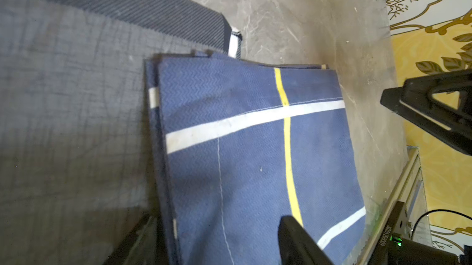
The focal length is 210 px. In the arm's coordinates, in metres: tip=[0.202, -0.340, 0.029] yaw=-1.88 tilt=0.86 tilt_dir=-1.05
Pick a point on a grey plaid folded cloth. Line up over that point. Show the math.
Grey plaid folded cloth: at (27, 122)
Where the gripper would land: (202, 220)
Offset right in the image ≈ -0.069 m
Offset up in the image ≈ 0.043 m
Image right, in the arm's axes = (cos(yaw), sin(yaw)) = (cos(-1.88), sin(-1.88)) = (-0.304, -0.953)
Image up, in the arm's axes = (-sin(yaw), cos(yaw)) = (0.953, -0.304)
Move = offset right · image right + offset up · image up = -0.069 · (-0.304, -0.953) + 0.043 · (0.953, -0.304) = (0.062, 0.053) m
Goal = tip + move = (0.202, -0.340) + (0.062, 0.053) = (0.264, -0.287) m
Length of the move = √(0.062² + 0.053²) = 0.082 m
Lined up to begin with (within 0.02 m)? 0.082 ≥ 0.02, so no
